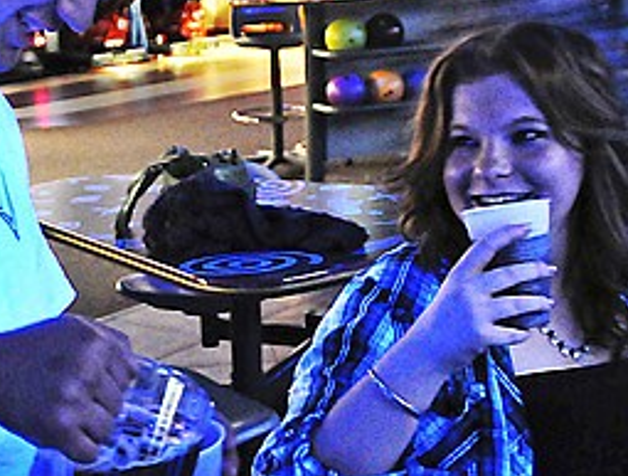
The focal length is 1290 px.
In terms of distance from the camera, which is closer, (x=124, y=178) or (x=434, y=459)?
(x=434, y=459)

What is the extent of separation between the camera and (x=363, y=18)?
7743mm

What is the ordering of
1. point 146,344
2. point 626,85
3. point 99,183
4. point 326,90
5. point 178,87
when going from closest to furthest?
point 626,85 < point 99,183 < point 146,344 < point 326,90 < point 178,87

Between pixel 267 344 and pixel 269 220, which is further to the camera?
pixel 267 344

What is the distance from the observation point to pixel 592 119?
178 cm

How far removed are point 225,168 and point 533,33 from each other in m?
1.88

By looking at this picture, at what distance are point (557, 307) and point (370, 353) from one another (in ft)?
0.99

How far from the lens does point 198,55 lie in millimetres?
14444

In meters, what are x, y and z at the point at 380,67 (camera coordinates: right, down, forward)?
(0.40, -1.03, 7.93)

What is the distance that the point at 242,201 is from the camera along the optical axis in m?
3.32

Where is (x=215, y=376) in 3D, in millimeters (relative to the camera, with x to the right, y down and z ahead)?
(-354, 496, 4595)

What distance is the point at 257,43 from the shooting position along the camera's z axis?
7.92m

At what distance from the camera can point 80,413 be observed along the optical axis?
89 centimetres

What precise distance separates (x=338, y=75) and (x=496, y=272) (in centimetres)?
652

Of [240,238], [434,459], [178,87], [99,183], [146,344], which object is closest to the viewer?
[434,459]

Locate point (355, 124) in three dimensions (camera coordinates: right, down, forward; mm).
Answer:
(255, -706, 8143)

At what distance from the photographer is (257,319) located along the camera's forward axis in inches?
139

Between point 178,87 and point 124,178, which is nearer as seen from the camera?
point 124,178

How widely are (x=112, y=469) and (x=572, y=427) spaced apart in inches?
36.0

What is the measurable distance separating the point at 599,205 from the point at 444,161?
228mm

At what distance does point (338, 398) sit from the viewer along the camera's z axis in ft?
5.43

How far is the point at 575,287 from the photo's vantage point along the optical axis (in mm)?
1840

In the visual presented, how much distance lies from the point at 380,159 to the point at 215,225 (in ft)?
16.9
